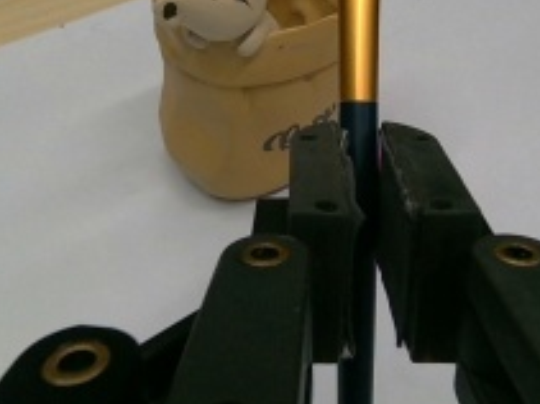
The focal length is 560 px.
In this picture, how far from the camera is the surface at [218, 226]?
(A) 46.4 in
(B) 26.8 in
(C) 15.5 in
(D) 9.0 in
(D) 9.0 in
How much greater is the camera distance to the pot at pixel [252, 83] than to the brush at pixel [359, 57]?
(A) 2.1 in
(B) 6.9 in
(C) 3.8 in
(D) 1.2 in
(C) 3.8 in
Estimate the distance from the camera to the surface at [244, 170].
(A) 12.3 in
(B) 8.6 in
(B) 8.6 in
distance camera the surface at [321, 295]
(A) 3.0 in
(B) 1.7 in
(A) 3.0 in
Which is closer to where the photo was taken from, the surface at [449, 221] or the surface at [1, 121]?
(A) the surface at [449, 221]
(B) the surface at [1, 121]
(A) the surface at [449, 221]
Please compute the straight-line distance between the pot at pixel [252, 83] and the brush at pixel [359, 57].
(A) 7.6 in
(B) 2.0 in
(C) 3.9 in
(C) 3.9 in
